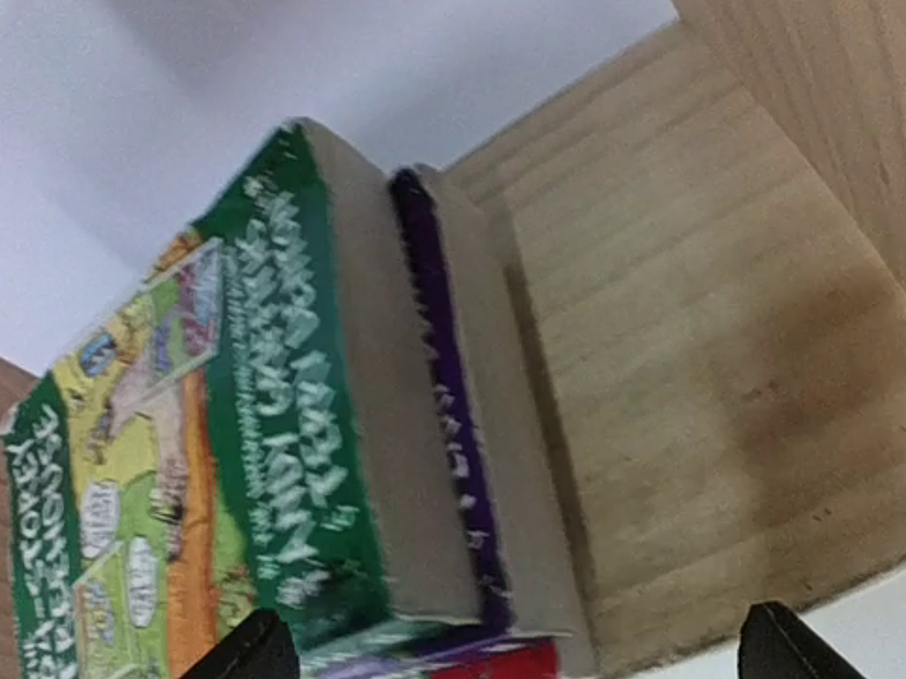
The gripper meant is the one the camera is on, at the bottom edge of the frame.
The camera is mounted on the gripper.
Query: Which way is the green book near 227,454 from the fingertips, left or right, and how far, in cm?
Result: Close to 6.6 centimeters left.
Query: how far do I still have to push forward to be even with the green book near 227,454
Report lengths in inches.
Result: Close to 1.9 inches.
